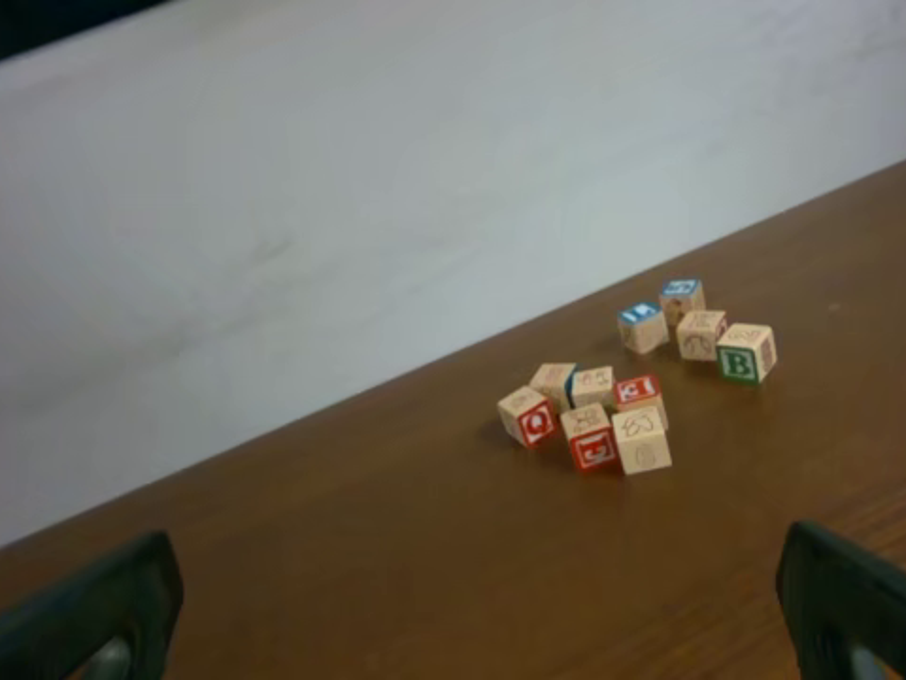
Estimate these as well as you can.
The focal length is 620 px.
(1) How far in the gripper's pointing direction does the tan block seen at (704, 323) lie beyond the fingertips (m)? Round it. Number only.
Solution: 0.37
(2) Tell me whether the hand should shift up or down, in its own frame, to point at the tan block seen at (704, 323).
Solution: down
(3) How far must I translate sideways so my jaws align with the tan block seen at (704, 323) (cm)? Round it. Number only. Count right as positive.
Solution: +17
